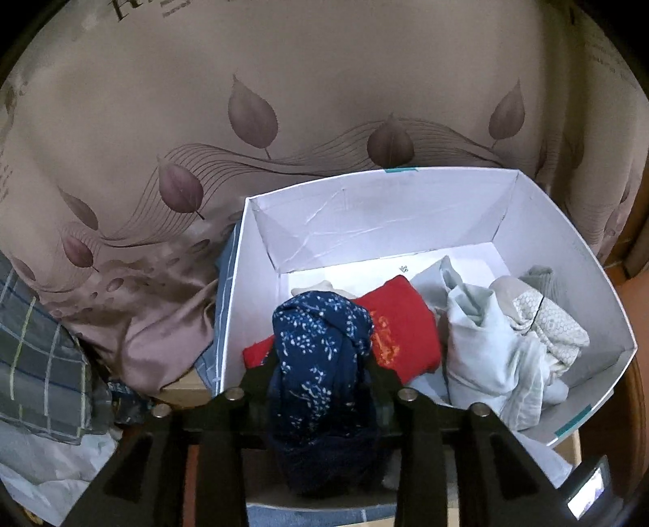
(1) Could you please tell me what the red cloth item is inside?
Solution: A white box
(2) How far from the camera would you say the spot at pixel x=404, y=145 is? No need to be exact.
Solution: about 250 millimetres
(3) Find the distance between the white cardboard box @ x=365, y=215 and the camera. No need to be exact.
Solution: about 237 millimetres
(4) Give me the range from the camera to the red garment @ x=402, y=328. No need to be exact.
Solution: about 139 millimetres
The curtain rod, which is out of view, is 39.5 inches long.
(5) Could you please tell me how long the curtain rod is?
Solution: 39.5 inches
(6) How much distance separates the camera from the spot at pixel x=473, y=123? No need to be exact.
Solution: about 202 millimetres
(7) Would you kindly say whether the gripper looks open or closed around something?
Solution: Closed, around dark blue patterned fabric
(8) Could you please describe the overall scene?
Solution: A black gripper is in front of an open white box holding several pieces of fabric in red, white and pale colours, with a dark blue floral cloth at the gripper. Behind the box hangs a beige curtain with a leaf pattern, and more fabric, including a plaid piece, lies to the left.
